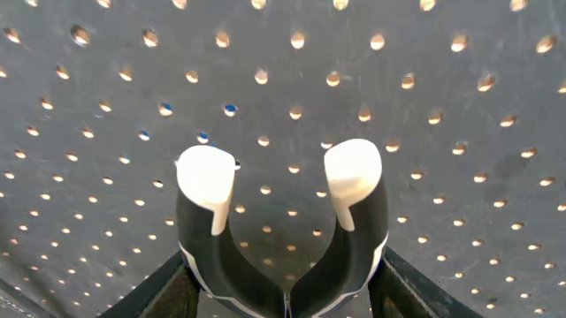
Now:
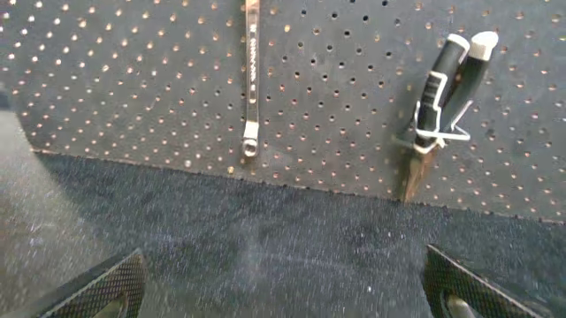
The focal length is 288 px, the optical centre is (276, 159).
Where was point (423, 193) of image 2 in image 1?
out of view
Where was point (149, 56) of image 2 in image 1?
out of view
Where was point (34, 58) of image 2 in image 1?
out of view
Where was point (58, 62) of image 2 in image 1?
out of view
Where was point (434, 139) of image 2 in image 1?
out of view
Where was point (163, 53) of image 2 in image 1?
out of view
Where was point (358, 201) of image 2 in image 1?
out of view
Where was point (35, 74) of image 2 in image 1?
out of view
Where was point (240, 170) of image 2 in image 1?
out of view
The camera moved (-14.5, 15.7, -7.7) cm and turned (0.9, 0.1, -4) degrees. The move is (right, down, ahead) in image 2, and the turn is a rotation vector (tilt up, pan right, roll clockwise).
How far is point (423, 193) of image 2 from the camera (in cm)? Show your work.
Same point in image 1: out of view, so can't triangulate
Estimated depth ≈ 31.7 cm
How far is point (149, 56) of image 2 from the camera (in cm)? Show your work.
Same point in image 1: out of view, so can't triangulate
Estimated depth ≈ 27.7 cm
